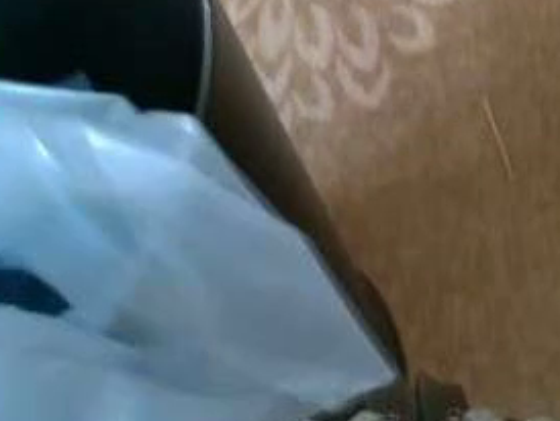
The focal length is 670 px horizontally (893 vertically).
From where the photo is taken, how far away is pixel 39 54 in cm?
37.7

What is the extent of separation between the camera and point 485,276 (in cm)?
44.3

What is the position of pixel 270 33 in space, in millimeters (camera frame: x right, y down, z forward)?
(-7, -125, 629)

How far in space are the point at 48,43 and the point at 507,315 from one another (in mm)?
303

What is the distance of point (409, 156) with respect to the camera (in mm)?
508

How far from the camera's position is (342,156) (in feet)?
1.758

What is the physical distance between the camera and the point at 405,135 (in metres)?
0.517

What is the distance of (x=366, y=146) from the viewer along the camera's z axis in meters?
0.529

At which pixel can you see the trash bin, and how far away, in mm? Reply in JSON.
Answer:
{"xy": [119, 9], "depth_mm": 359}

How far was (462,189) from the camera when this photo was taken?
477 millimetres

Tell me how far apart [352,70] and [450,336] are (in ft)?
0.683

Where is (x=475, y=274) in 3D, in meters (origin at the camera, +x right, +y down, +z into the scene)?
(0.135, 0.033, 0.447)

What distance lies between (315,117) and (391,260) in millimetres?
131

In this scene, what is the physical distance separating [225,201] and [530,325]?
0.893 ft

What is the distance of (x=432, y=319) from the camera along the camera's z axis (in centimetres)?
44.9
